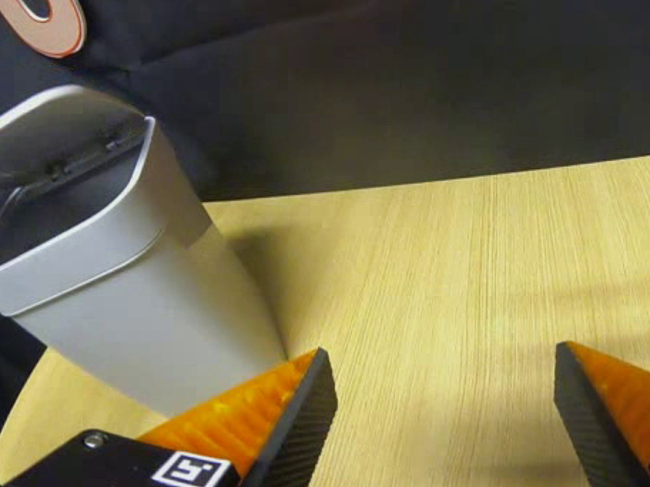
Q1. Compute the depth of the spot at (34, 137) in camera coordinates.
A1. The spot at (34, 137) is at a depth of 12.2 inches.

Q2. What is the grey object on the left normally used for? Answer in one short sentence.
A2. It is normally used for holding rubbish.

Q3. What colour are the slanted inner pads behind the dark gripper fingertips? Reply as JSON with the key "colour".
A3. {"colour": "orange"}

Q4. I need to know: is point (449, 329) over 10 inches from the camera? True or false?
A4. True.

Q5. between the worktop at (540, 261) and the bin at (110, 276) which is further from camera
A5. Of the worktop at (540, 261) and the bin at (110, 276), the one with the larger depth is the worktop.

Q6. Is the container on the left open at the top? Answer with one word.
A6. Yes

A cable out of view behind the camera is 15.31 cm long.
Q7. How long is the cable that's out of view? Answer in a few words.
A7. 15.31 cm

Q8. Tell me the distance from the viewpoint to point (436, 360).
A8. The z-distance from the camera to point (436, 360) is 16.4 inches.

